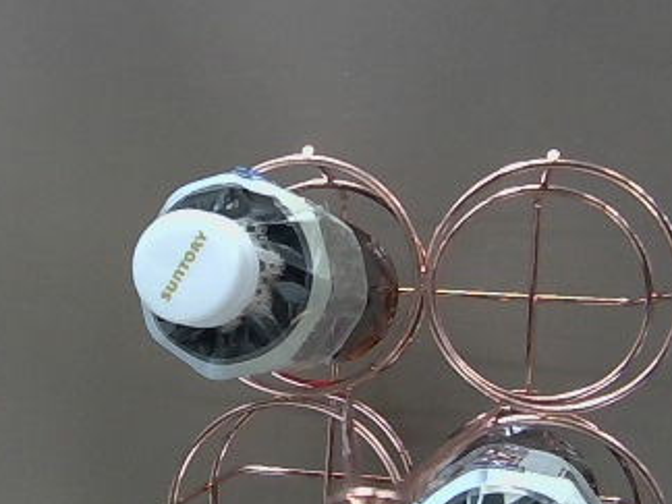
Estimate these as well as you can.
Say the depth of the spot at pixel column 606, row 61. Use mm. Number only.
493
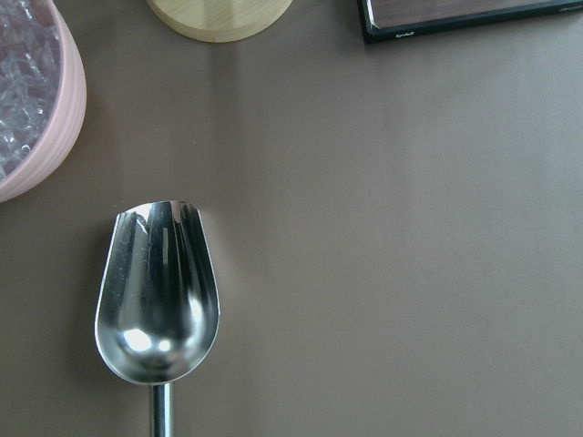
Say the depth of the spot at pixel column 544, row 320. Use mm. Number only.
354
